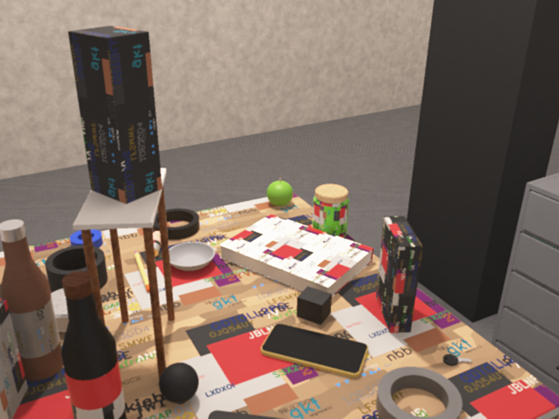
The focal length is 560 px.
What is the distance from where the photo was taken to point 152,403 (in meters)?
0.759

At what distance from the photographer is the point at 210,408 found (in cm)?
75.2

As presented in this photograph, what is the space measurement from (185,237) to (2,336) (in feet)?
1.630

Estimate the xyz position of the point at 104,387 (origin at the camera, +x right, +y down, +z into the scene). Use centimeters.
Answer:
(-20.1, 20.5, 65.0)

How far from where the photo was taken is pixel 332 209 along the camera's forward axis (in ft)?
3.684

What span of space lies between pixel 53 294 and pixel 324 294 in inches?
17.35

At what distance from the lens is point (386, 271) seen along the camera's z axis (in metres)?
0.909

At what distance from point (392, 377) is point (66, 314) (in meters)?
0.501

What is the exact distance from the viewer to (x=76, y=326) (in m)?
0.621

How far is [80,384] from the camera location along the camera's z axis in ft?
2.096

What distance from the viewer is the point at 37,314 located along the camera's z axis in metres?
0.756

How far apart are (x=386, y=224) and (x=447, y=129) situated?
1471mm

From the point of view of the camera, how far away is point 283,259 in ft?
3.412

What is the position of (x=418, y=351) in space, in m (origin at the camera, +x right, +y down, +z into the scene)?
(0.212, 0.217, 0.859)

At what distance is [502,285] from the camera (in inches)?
91.58

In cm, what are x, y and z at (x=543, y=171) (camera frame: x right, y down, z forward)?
(101.4, -14.5, 215.1)
